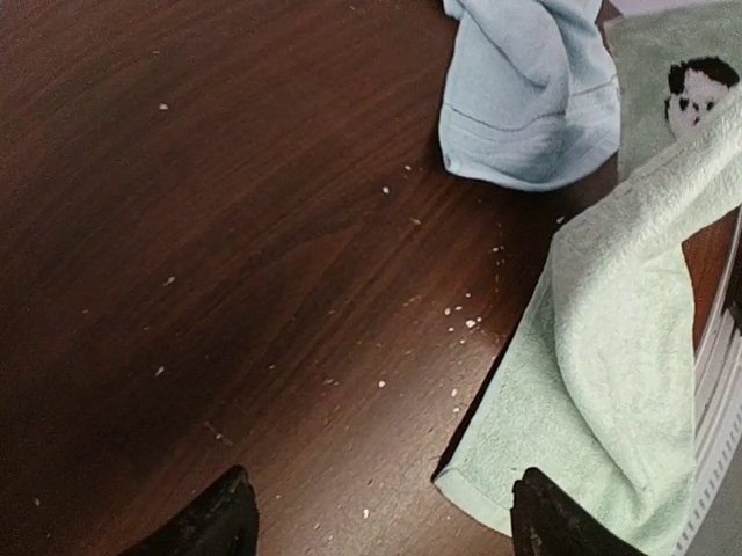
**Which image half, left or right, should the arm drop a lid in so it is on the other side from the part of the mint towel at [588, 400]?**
left

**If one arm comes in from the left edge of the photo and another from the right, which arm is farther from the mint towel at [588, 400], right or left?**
left

